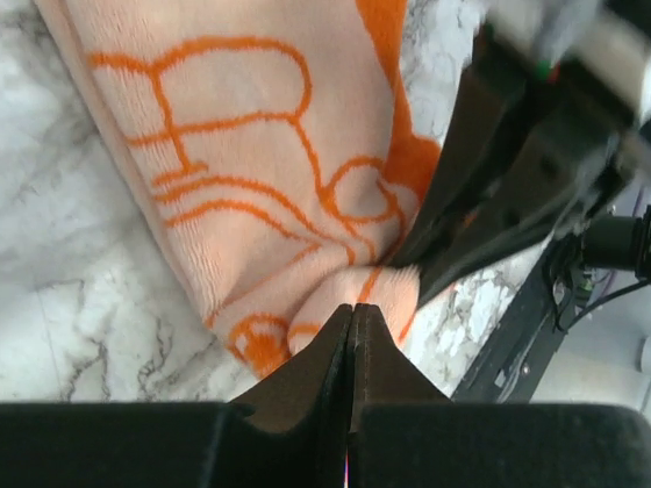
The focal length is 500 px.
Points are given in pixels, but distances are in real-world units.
distance between the spot at pixel (223, 281) and the spot at pixel (102, 120): 7.4 centimetres
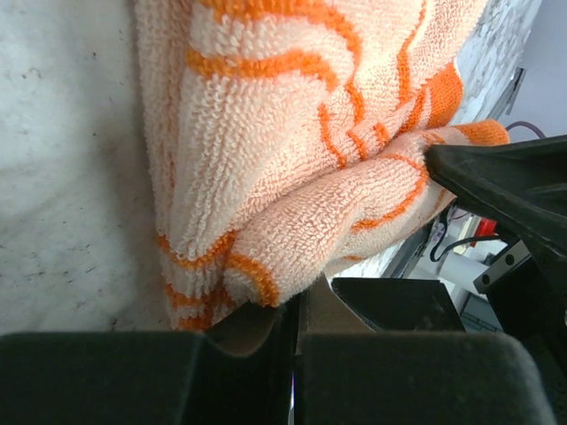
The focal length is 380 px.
distance between the spot at pixel (212, 142) and the spot at pixel (113, 73): 2.1 centimetres
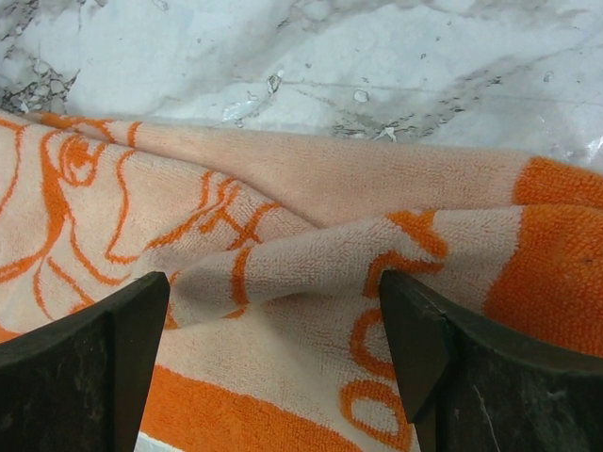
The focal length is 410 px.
distance between the spot at pixel (104, 126) and the spot at pixel (229, 297): 12.5 centimetres
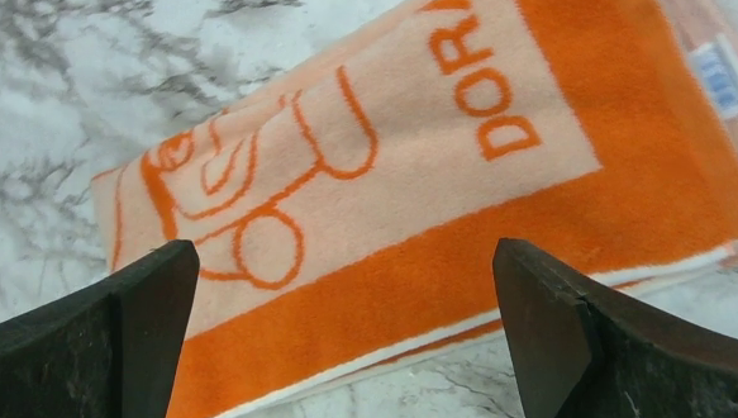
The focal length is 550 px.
distance between the spot at pixel (260, 74) and the spot at pixel (319, 123): 8.6 centimetres
